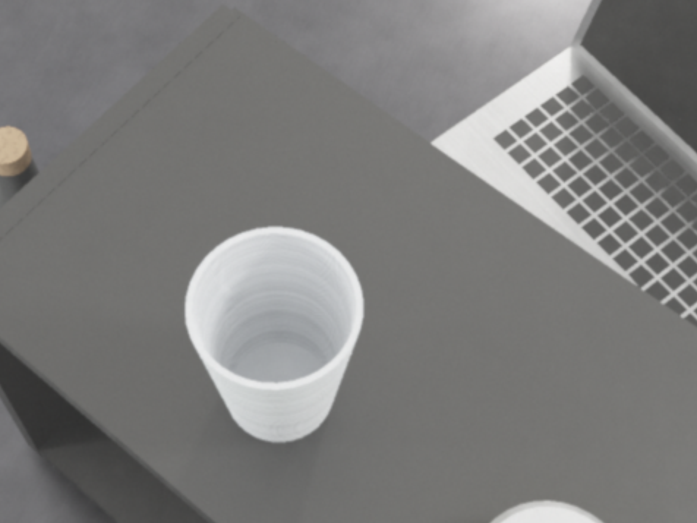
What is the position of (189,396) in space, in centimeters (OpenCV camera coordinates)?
(-9.0, 7.6, 74.4)

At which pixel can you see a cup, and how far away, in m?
(276, 327), 0.741 m

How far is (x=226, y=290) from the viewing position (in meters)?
0.686

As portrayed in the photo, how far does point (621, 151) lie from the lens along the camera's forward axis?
3.838 feet

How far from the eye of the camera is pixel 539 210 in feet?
3.749

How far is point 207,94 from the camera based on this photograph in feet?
2.738

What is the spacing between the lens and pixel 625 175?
1.159 m

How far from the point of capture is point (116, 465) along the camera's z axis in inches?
40.54

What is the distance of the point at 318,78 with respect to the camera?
842 millimetres

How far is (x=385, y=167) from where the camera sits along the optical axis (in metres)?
0.813
